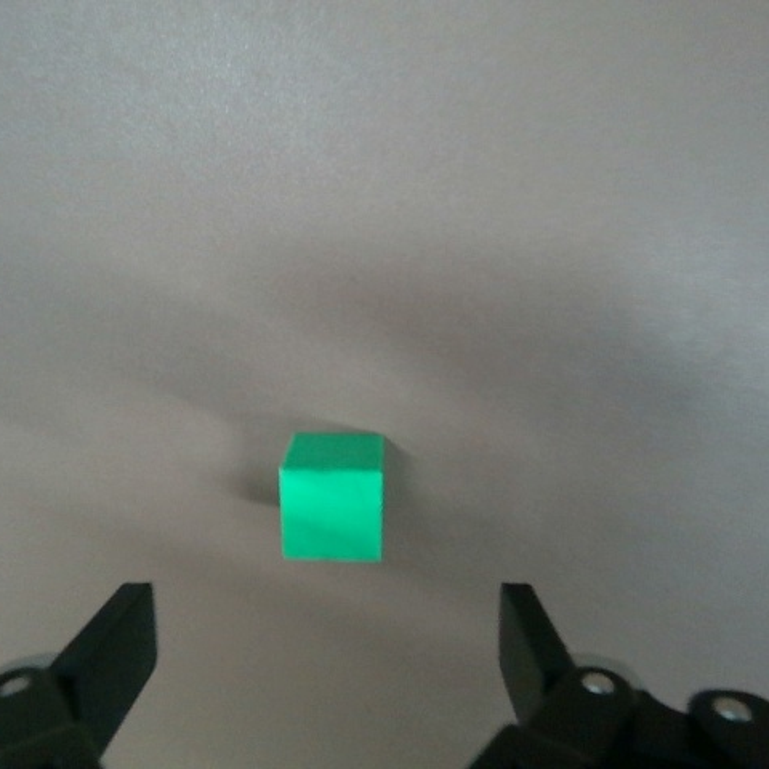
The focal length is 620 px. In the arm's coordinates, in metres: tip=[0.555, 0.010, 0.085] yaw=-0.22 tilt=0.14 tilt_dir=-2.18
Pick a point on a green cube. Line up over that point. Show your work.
Green cube: at (332, 471)
Going straight down, the gripper lands at: (342, 546)
Gap right in the picture ≈ -0.003 m
Gap up in the picture ≈ 0.027 m
Picture right, in the arm's axes = (cos(yaw), sin(yaw)) = (cos(-0.22), sin(-0.22)) = (0.976, -0.218)
Picture up, in the arm's axes = (-sin(yaw), cos(yaw)) = (0.218, 0.976)
Move = gap right * picture right + gap up * picture up = -0.003 * (0.976, -0.218) + 0.027 * (0.218, 0.976) = (0.003, 0.027) m
New position = tip + move = (0.555, 0.010) + (0.003, 0.027) = (0.558, 0.037) m
Distance to move = sqrt(0.003^2 + 0.027^2) = 0.027 m
Already lined up (within 0.02 m)? 0.027 >= 0.02, so no
